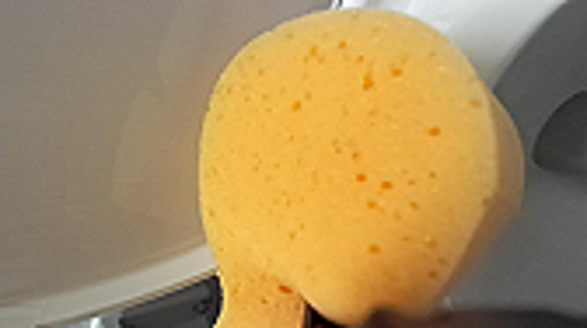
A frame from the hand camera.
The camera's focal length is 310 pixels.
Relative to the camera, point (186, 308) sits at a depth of 78.9 cm.
